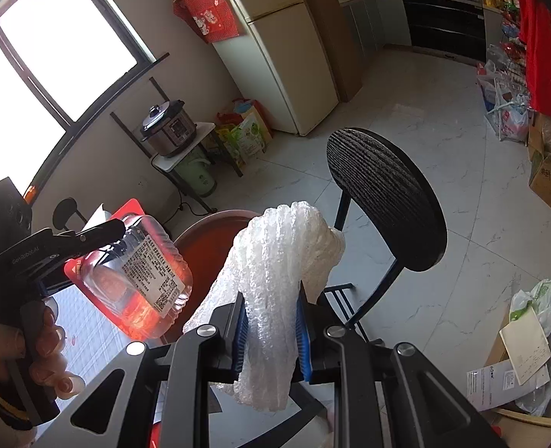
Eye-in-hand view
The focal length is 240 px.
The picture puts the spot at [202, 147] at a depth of 154.8 cm.
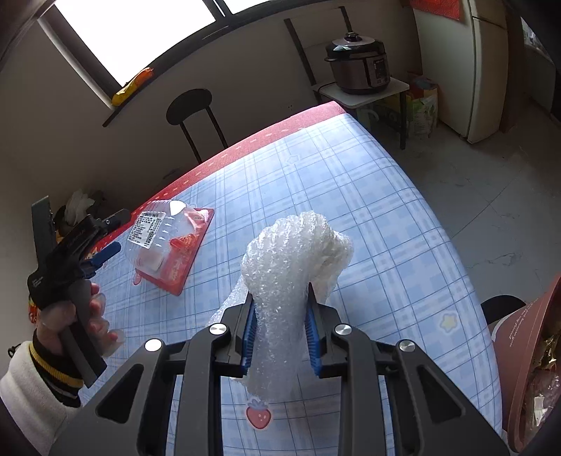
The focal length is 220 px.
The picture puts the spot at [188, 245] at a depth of 26.5 cm.
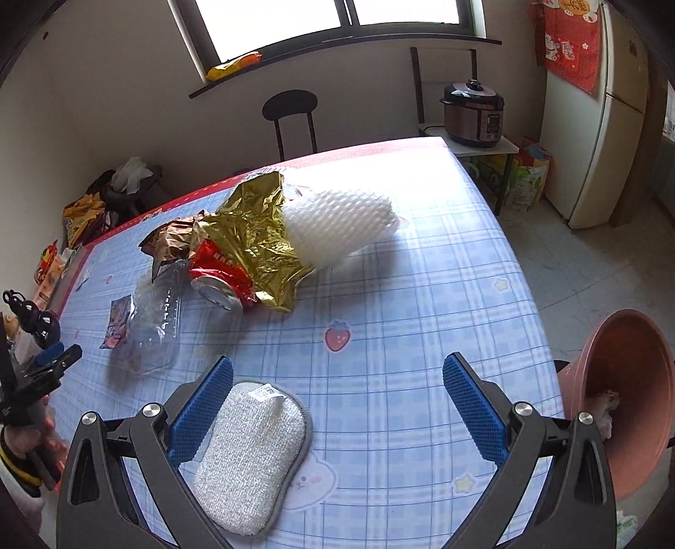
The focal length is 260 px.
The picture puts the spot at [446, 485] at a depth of 14.2 cm.
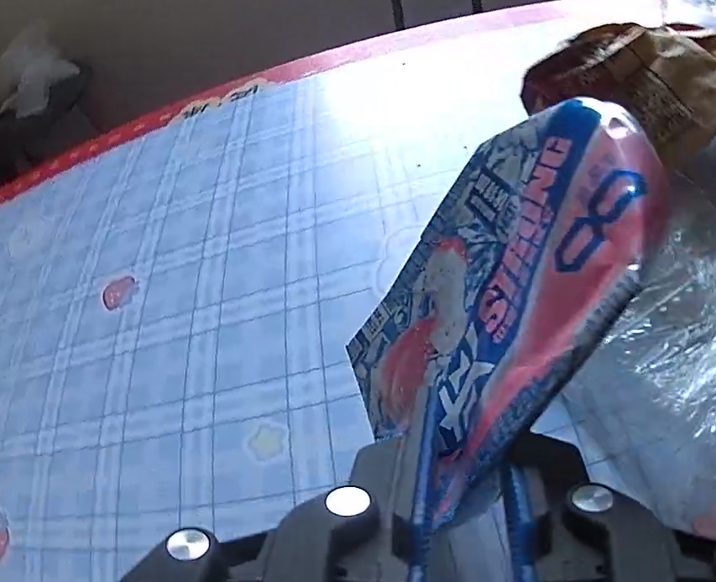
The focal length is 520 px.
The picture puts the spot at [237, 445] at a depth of 19.6 cm.
